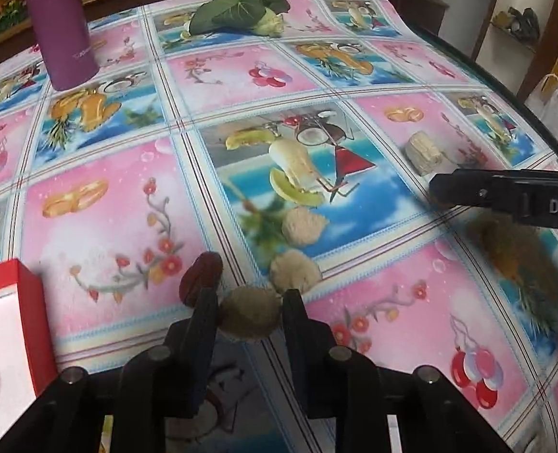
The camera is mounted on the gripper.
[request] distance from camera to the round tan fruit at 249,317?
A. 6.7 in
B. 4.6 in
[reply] B
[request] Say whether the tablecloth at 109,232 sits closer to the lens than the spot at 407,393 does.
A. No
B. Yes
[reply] A
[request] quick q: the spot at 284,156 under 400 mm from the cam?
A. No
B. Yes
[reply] B
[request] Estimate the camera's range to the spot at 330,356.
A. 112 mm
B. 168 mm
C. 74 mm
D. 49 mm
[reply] C
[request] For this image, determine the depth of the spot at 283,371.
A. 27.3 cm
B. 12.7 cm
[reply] B
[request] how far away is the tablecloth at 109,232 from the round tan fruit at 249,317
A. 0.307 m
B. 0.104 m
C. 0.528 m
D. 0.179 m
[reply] B
